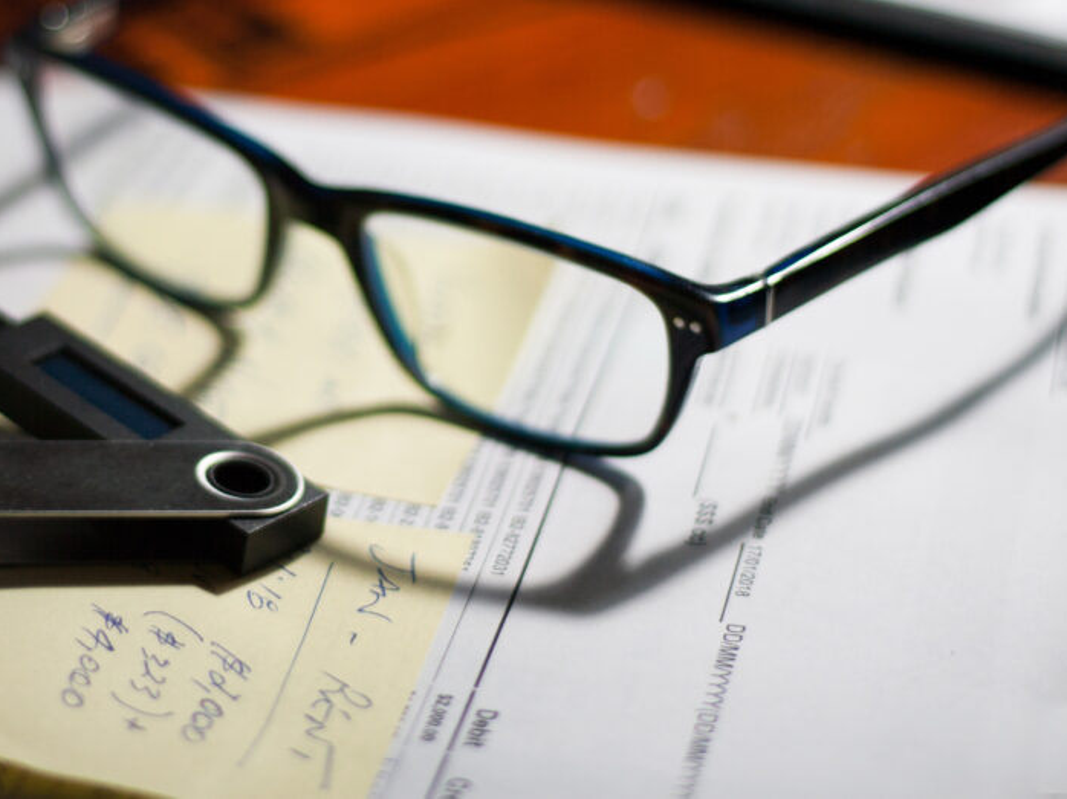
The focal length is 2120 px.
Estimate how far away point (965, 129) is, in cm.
36.5
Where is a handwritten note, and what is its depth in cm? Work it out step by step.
Position in the image: (288, 368)
Opposite edges: (48, 298), (474, 434)
Span in the image = √((474 - 48)² + (434 - 298)²) = 447 px
Physical span ≈ 6.5 cm
Depth = focal length · physical span / span in the image = 2120 · 6.5 / 447 = 30.8 cm
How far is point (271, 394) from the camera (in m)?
0.301
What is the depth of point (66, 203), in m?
0.347
